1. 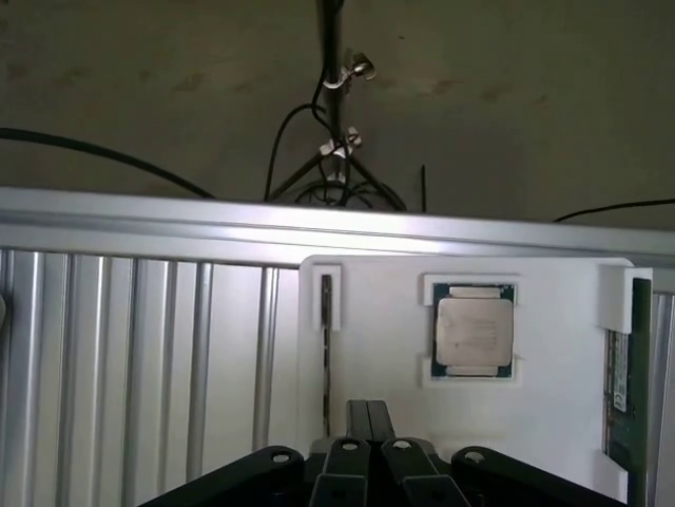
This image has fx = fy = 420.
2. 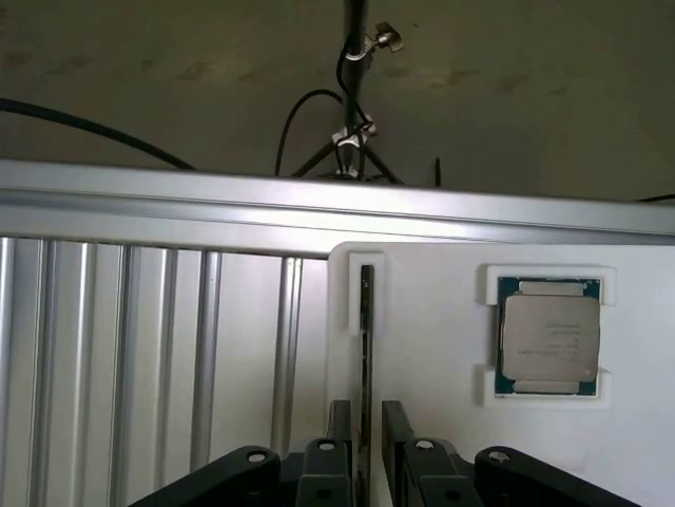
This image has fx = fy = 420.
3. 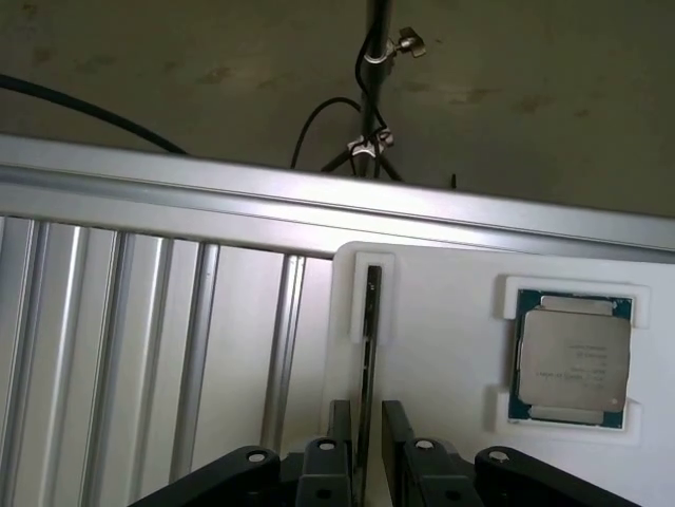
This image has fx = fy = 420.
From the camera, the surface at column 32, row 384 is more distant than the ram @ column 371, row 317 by 3 cm.
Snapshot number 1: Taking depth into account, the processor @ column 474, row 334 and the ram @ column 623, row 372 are 9 cm apart.
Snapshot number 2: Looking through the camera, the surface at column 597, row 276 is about 18 cm away.
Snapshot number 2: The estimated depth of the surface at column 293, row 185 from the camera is 20 cm.
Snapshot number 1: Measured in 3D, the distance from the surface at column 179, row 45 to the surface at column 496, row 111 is 88 cm.
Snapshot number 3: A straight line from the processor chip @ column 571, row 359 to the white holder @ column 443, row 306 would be 5 cm long.
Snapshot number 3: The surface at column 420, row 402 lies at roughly 18 cm from the camera.
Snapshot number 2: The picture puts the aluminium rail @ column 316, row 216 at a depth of 20 cm.
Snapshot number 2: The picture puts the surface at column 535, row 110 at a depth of 106 cm.
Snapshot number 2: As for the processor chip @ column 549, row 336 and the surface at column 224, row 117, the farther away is the surface at column 224, row 117.
